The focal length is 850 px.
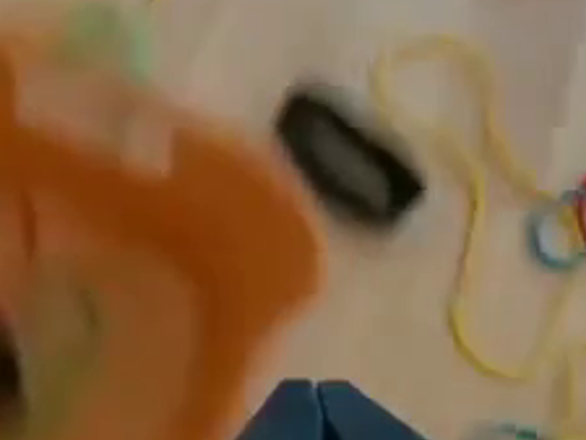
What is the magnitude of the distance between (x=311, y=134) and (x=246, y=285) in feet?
0.250

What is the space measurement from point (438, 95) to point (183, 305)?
0.442 ft

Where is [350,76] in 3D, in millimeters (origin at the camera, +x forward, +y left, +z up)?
(329, -21, 54)

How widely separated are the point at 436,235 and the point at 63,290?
13.7cm

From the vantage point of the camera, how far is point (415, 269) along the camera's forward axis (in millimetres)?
310

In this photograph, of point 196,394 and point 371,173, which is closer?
point 196,394

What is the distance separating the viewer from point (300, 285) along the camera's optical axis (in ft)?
0.717

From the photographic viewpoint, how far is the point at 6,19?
0.295 metres

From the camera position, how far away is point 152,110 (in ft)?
0.986

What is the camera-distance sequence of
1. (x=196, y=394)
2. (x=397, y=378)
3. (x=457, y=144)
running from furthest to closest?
(x=457, y=144), (x=397, y=378), (x=196, y=394)

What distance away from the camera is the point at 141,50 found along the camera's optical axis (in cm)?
30.7

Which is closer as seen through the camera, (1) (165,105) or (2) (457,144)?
(1) (165,105)

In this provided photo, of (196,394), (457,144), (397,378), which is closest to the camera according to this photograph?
(196,394)

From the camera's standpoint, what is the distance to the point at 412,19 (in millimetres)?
346

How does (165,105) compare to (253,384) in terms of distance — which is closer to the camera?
(253,384)

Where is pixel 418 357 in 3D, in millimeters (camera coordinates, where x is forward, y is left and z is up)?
(298, -43, -49)

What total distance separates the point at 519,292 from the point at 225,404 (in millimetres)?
133

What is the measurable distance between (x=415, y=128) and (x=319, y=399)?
241mm

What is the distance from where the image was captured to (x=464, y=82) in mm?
344

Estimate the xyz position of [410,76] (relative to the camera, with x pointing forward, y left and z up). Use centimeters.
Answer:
(33.7, -4.4, 5.5)

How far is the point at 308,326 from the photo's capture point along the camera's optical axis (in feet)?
0.953

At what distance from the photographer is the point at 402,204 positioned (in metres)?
0.298

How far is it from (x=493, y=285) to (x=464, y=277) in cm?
1.1
